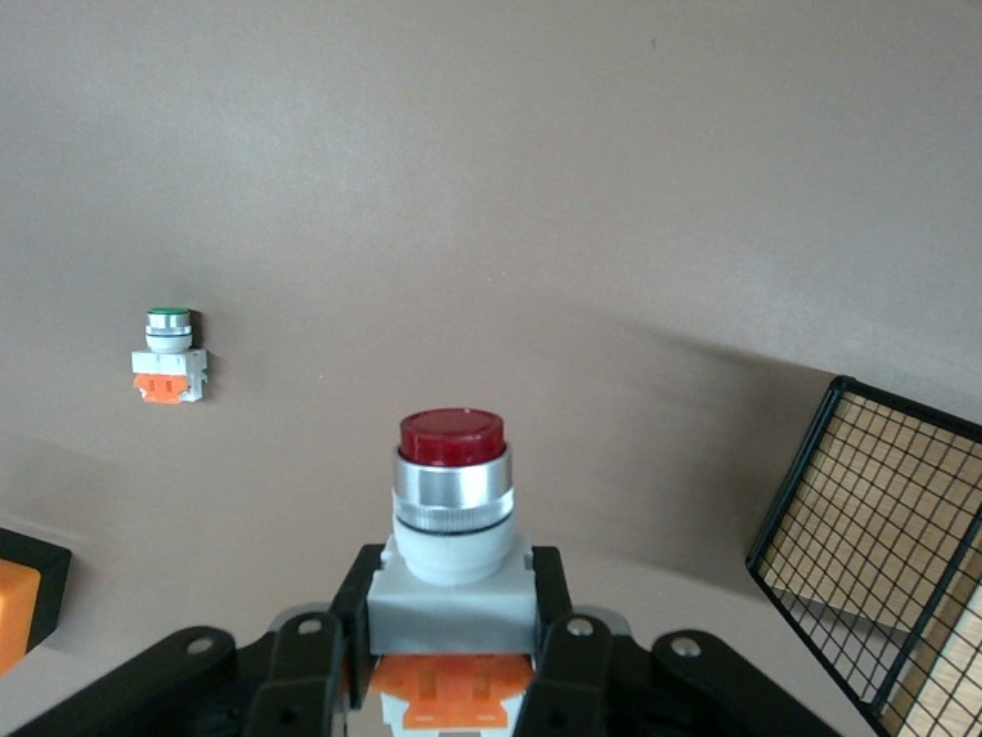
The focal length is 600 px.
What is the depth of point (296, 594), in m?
0.460
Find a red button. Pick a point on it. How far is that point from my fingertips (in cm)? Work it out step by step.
Where the fingertips would meet: pixel (458, 600), depth ≈ 16.4 cm
Red button: pixel (458, 436), depth ≈ 12.7 cm
Ahead = object depth − fingertip depth = 12.7 − 16.4 = -3.7 cm
Right of the fingertips ≈ 0.2 cm
Down from the fingertips ≈ -4.9 cm
Straight-line distance = √(ahead² + right² + down²) = √((-3.7)² + 0.2² + (-4.9)²) = 6.1 cm
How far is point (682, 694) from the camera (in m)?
0.101
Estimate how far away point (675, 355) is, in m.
0.415
